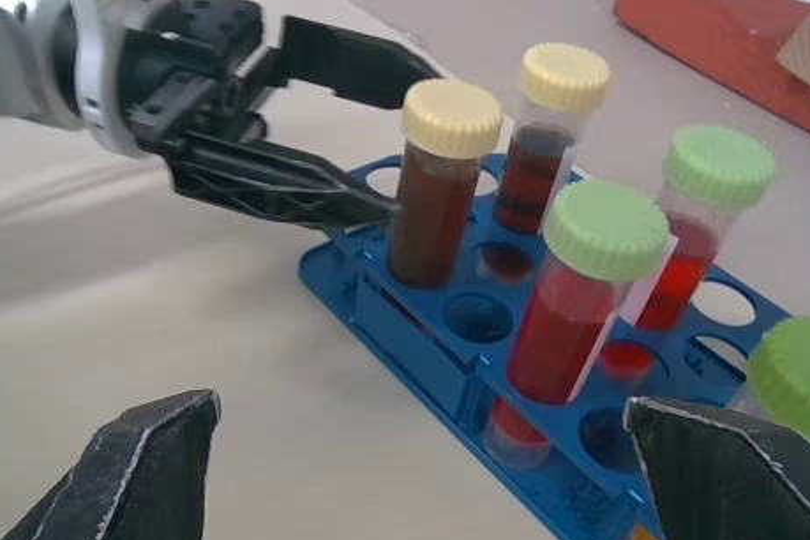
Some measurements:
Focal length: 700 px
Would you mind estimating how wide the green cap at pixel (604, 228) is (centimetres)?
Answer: 3.3
